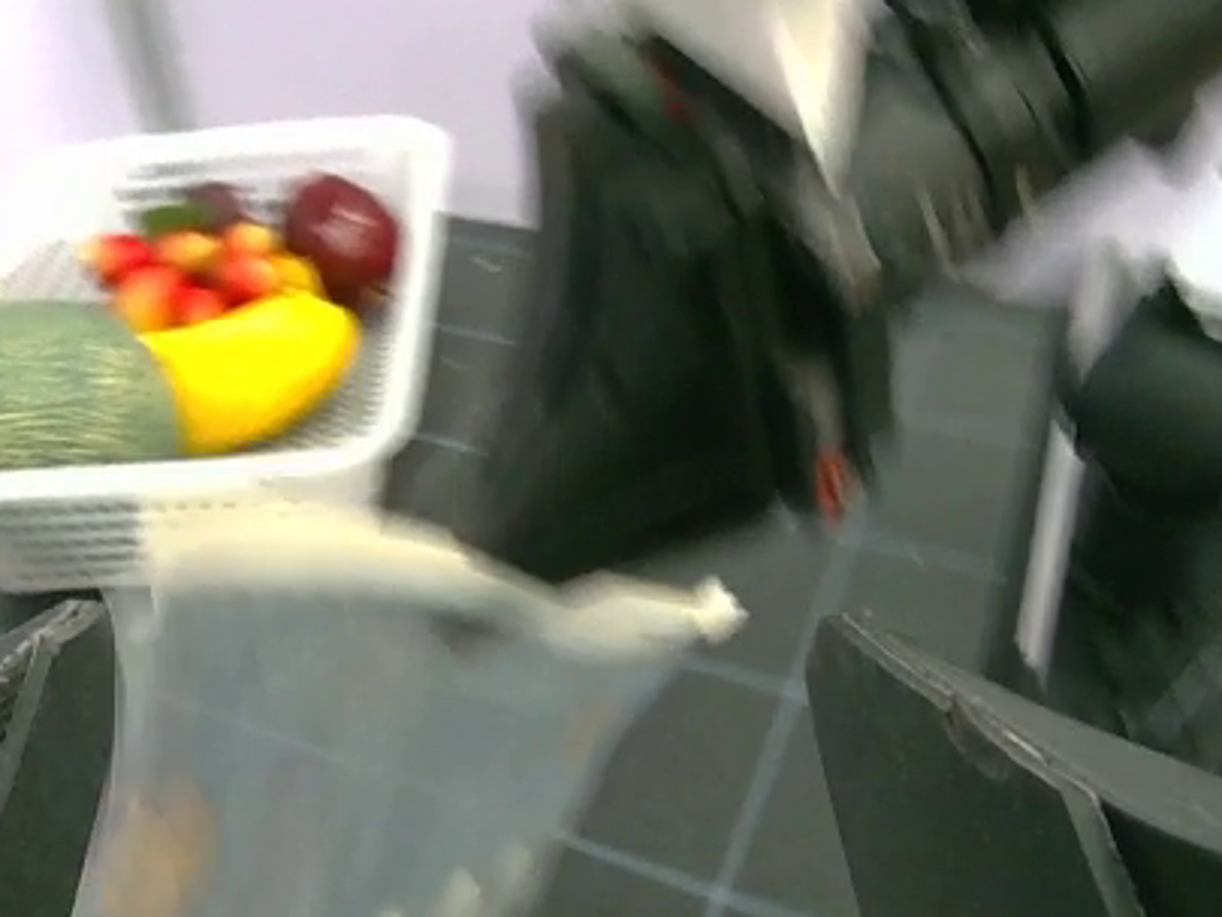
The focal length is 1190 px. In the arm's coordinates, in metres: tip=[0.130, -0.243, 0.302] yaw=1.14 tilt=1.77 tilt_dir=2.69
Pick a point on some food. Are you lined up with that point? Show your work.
Food: pixel (43, 384)
Spot straight below the gripper: below the image
Gap right in the image ~ -0.205 m
Gap up in the image ~ 0.325 m
Image right, in the arm's axes = (cos(yaw), sin(yaw)) = (cos(1.14), sin(1.14)) = (0.418, 0.909)
Image up, in the arm's axes = (-sin(yaw), cos(yaw)) = (-0.909, 0.418)
Move = gap right * image right + gap up * image up = -0.205 * (0.418, 0.909) + 0.325 * (-0.909, 0.418) = (-0.381, -0.050) m
Goal = tip + move = (0.130, -0.243) + (-0.381, -0.050) = (-0.251, -0.293) m
Length of the move = sqrt((-0.381)**2 + (-0.050)**2) = 0.384 m
Lined up (within 0.02 m)? 0.384 >= 0.02, so no
